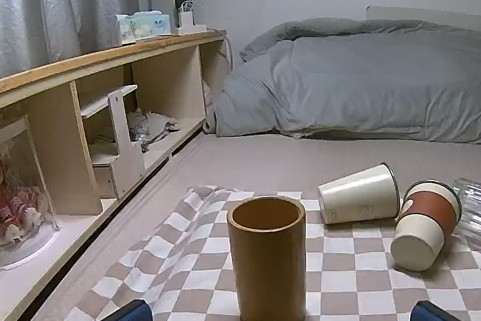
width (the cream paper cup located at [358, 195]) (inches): 2.7
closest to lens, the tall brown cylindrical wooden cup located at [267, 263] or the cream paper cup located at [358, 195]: tall brown cylindrical wooden cup
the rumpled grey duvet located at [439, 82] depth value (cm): 113.1
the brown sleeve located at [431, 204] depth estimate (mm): 462
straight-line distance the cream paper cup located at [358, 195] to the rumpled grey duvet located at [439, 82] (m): 0.818
